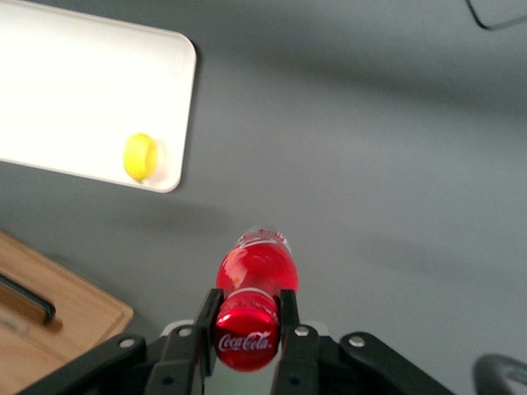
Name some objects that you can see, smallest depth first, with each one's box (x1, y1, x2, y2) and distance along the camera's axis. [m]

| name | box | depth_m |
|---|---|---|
| white tray | [0, 0, 196, 193] | 0.528 |
| wooden drawer | [0, 231, 133, 394] | 0.563 |

